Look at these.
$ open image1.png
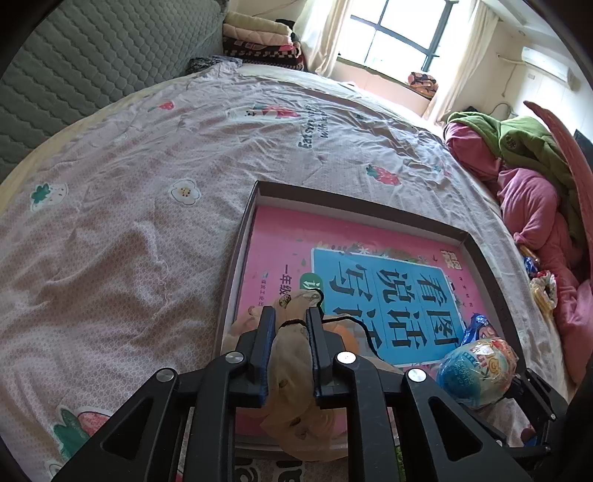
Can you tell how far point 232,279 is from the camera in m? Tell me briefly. 0.153 metres.
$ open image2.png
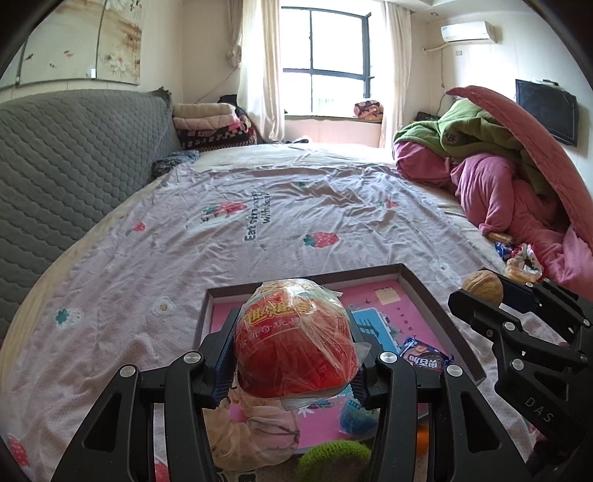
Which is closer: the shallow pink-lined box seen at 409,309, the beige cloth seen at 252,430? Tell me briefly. The closer one is the beige cloth.
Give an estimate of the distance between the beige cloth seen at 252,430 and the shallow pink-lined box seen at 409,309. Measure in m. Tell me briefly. Looks like 0.258 metres.
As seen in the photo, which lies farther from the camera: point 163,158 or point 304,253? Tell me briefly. It's point 163,158.
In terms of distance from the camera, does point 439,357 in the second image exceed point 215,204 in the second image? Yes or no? no
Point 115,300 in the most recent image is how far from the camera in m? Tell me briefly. Roughly 0.297 metres from the viewpoint.
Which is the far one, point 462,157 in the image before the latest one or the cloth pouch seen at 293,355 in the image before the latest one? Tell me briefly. Point 462,157 in the image before the latest one is deeper.
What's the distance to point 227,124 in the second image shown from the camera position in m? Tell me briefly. I'd estimate 1.548 metres.
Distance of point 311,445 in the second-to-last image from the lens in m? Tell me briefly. 0.075 metres.
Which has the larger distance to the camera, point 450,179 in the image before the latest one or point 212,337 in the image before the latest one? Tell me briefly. point 450,179 in the image before the latest one
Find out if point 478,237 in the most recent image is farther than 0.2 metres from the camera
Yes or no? yes
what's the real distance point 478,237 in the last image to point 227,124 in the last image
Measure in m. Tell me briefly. Best guess: 1.782 metres.
